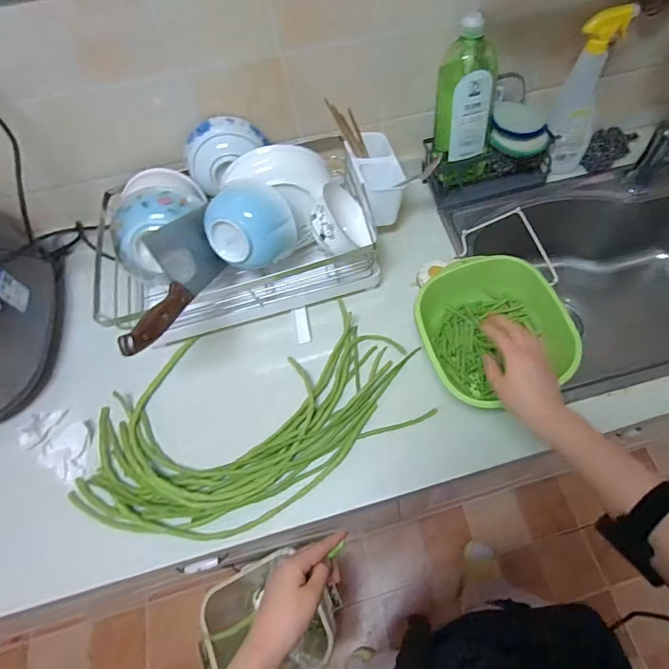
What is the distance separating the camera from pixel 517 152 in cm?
72.6

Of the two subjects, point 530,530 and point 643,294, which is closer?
point 643,294

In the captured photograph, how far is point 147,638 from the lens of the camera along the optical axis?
4.173 feet

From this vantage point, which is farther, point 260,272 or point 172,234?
point 260,272

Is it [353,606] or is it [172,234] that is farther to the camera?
[353,606]

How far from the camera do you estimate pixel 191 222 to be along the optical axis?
682 millimetres

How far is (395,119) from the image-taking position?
747 mm

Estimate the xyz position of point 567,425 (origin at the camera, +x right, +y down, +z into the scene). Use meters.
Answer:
(0.242, 0.092, 0.436)

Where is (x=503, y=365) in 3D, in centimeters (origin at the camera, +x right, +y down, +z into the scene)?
(19.5, 3.4, 48.3)

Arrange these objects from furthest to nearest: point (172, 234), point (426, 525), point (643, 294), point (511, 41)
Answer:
point (426, 525) > point (643, 294) > point (511, 41) > point (172, 234)

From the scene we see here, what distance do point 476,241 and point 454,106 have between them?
0.792 ft

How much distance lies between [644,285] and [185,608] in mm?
1468

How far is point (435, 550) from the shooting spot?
1210 mm

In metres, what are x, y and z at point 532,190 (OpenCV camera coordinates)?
(0.390, -0.284, 0.804)

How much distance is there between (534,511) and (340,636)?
62.9 centimetres

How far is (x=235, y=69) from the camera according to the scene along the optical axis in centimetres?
67.6

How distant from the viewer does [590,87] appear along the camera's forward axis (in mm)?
669

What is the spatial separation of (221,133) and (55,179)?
268mm

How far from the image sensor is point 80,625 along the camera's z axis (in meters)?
1.295

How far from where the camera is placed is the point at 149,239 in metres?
0.594

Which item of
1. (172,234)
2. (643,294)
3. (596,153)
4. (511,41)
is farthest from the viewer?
(643,294)

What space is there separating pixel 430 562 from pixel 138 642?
0.787 m

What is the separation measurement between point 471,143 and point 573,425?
0.522 m
